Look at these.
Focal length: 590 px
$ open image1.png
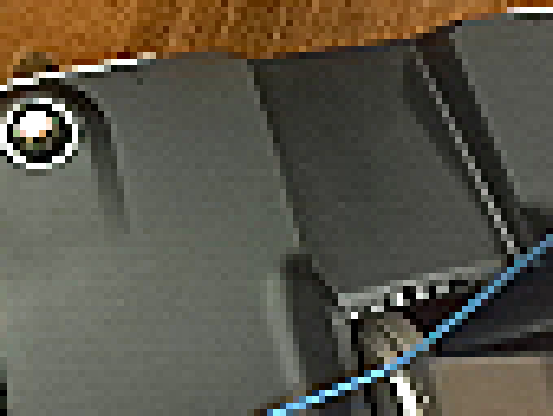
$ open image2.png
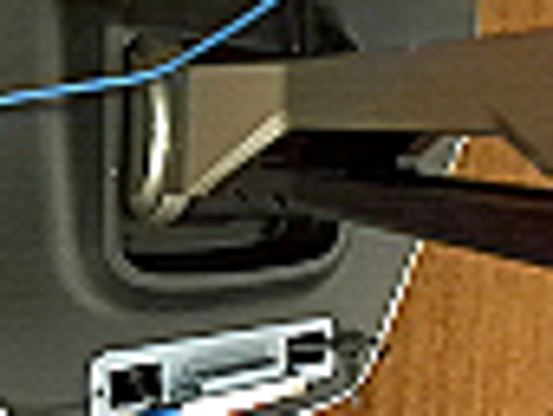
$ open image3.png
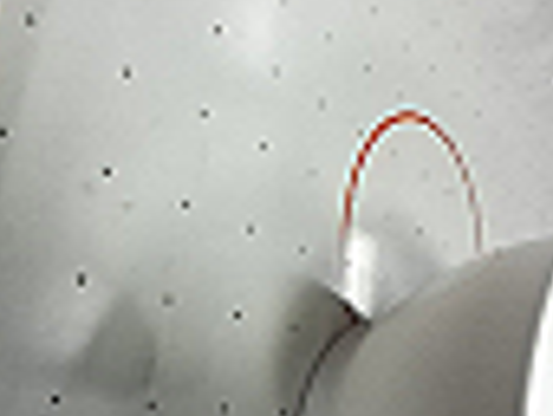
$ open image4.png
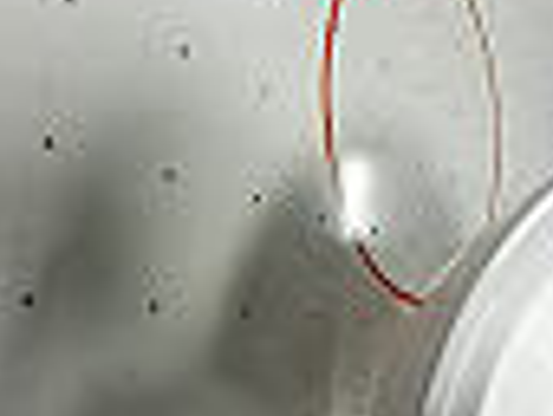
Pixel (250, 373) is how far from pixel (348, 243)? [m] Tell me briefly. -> Roughly 0.05m.
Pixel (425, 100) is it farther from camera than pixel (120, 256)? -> Yes.
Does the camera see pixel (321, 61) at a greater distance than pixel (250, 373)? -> Yes.
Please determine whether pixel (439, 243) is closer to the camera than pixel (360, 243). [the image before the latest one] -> No.
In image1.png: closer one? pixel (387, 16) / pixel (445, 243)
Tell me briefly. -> Pixel (445, 243) is closest.
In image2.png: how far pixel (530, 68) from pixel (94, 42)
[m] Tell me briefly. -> Roughly 0.32m in a straight line.
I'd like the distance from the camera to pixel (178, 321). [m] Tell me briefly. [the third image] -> Depth: 0.15m.
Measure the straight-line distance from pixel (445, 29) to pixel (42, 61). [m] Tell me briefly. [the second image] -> Best guess: 0.42m.
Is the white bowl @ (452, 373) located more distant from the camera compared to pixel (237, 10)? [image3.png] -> No.
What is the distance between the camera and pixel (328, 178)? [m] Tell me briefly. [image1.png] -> Around 0.50m.
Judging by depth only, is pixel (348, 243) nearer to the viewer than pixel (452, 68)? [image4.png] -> Yes.
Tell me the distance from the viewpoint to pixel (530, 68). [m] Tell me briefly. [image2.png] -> About 0.17m.
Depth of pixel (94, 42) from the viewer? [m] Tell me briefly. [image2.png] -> Roughly 0.41m from the viewpoint.
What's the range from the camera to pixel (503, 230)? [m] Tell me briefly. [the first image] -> Estimated at 0.51m.
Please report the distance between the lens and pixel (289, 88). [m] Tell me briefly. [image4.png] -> 0.15m from the camera.
